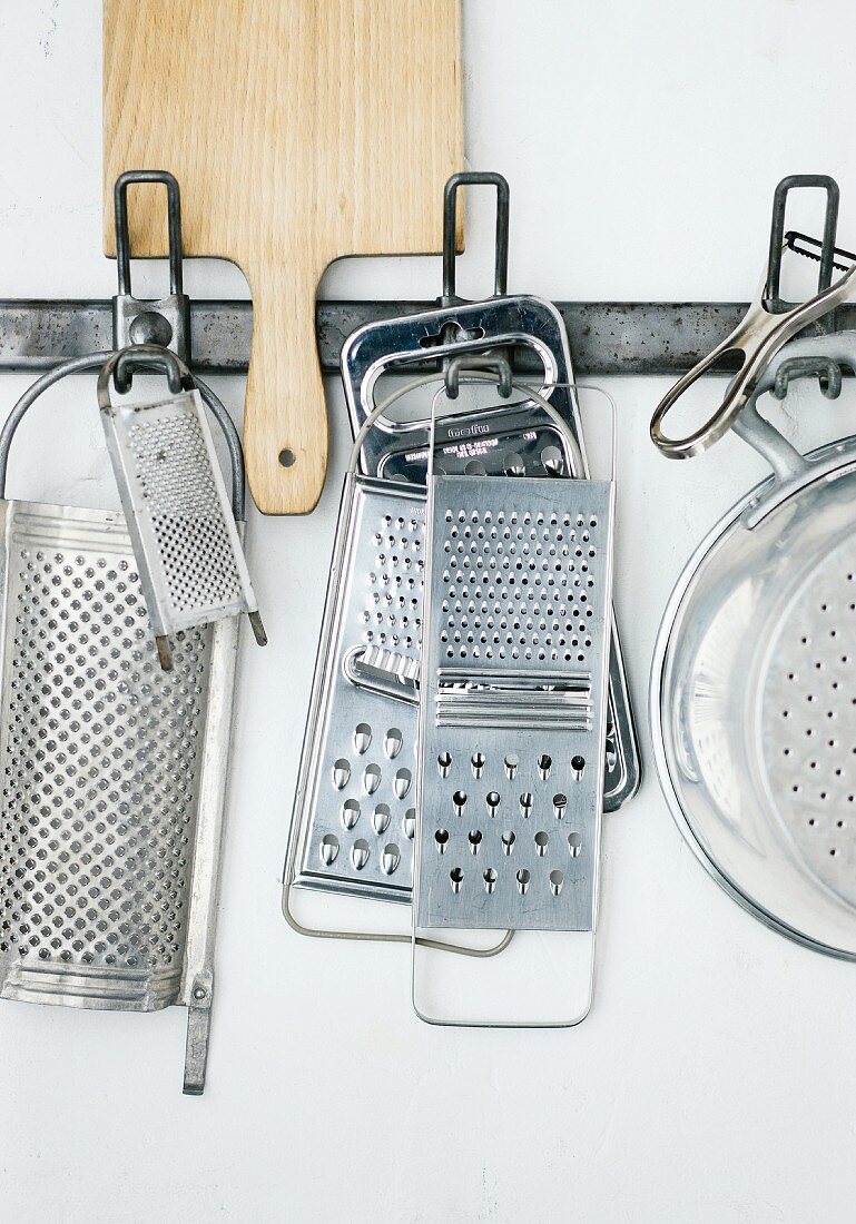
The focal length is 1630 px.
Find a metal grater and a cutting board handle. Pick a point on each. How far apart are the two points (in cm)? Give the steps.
Metal grater: pixel (374, 685), depth ≈ 68.8 cm
Cutting board handle: pixel (285, 393), depth ≈ 68.7 cm
Offset in the image plane ≈ 12.9 cm
Depth offset = 68.8 − 68.7 = 0.1 cm
Distance = √(offset in the image plane² + depth offset²) = √(12.9² + 0.1²) = 12.9 cm
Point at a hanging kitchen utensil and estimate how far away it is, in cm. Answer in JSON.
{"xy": [511, 721], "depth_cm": 67.7}
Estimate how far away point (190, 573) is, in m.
0.663
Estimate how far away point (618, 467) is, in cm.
72.2
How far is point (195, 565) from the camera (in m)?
0.665
